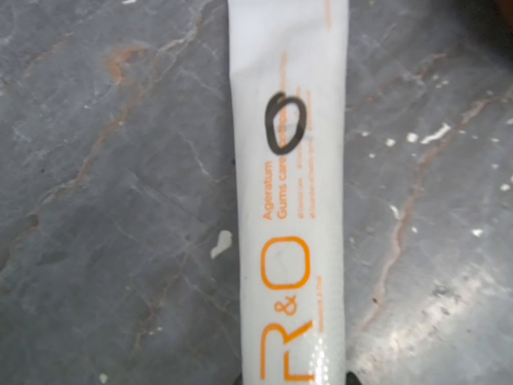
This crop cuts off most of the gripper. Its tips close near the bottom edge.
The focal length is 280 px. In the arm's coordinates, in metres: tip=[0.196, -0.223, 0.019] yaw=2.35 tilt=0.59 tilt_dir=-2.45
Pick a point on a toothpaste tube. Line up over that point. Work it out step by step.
Toothpaste tube: at (289, 188)
Going straight down, the gripper lands at: (295, 383)
Error right in the picture ~ -0.002 m
Error up in the picture ~ 0.059 m
Picture right, in the arm's axes = (cos(yaw), sin(yaw)) = (cos(2.35), sin(2.35)) = (-0.703, 0.711)
Picture up, in the arm's axes = (-sin(yaw), cos(yaw)) = (-0.711, -0.703)
Move = error right * picture right + error up * picture up = -0.002 * (-0.703, 0.711) + 0.059 * (-0.711, -0.703) = (-0.041, -0.043) m
Goal = tip + move = (0.196, -0.223) + (-0.041, -0.043) = (0.155, -0.266) m
Length of the move = sqrt((-0.041)**2 + (-0.043)**2) = 0.059 m
Lined up before moving (within 0.02 m)? 0.059 >= 0.02, so no
